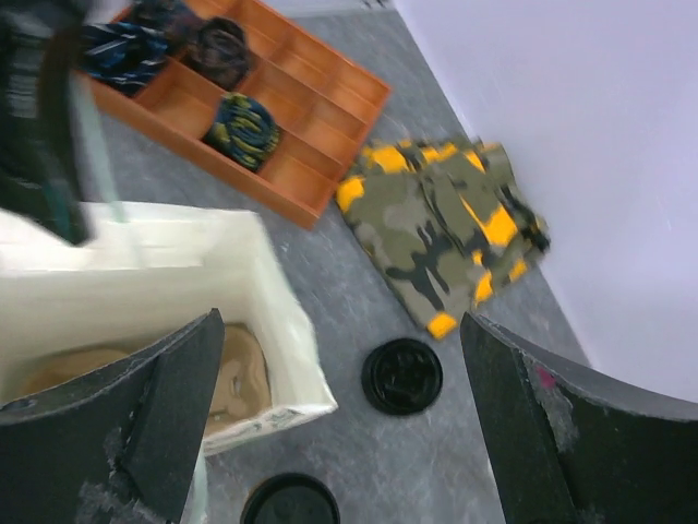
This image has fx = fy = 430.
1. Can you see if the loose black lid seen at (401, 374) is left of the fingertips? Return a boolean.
False
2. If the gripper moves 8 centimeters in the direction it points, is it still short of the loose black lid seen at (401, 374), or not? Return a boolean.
True
